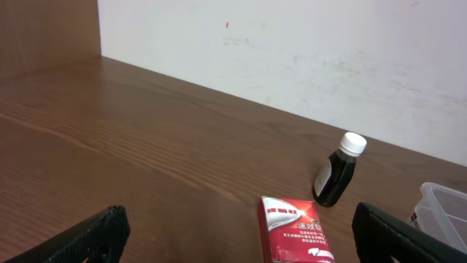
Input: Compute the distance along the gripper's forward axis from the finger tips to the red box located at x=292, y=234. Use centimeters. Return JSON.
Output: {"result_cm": 11.0}
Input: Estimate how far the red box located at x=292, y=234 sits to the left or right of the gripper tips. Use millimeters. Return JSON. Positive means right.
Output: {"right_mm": 62}
